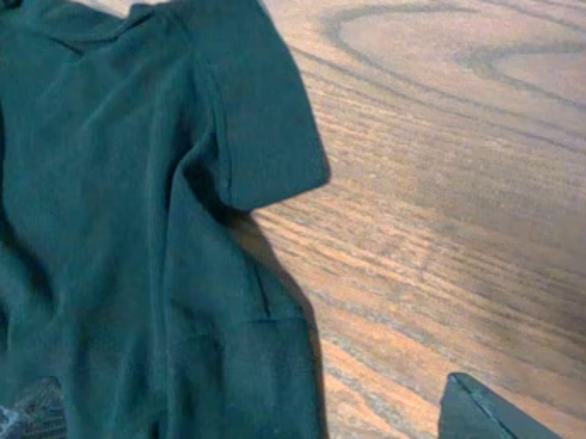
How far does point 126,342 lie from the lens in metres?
0.33

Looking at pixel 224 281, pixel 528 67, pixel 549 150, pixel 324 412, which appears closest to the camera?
pixel 324 412

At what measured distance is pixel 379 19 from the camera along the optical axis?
41.1 cm

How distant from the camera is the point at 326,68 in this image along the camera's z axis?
0.40m

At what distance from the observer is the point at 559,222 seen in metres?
0.33

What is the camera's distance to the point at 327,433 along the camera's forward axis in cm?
29.4

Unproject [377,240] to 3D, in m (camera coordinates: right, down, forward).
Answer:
(0.050, 0.013, 0.337)

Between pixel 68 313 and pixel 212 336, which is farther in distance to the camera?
pixel 68 313

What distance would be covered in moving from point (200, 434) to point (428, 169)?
0.21 m

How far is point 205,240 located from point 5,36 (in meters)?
0.29

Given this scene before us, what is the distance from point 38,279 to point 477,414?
0.33 m

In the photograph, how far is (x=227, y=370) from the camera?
31.0cm

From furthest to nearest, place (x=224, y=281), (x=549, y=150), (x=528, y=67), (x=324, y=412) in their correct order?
(x=528, y=67), (x=549, y=150), (x=224, y=281), (x=324, y=412)

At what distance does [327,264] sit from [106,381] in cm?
14.9

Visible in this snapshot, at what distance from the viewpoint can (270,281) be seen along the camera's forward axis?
0.33 m

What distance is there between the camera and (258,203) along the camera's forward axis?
35.8 cm

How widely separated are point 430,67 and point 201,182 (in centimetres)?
17.5

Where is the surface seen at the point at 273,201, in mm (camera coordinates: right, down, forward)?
(-13, -11, 357)

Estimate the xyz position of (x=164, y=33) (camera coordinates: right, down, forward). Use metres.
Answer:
(-0.103, -0.149, 0.433)

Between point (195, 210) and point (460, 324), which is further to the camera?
point (195, 210)

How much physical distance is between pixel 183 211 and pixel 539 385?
223mm

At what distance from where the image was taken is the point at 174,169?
0.37 m

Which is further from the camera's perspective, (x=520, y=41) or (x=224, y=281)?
(x=520, y=41)
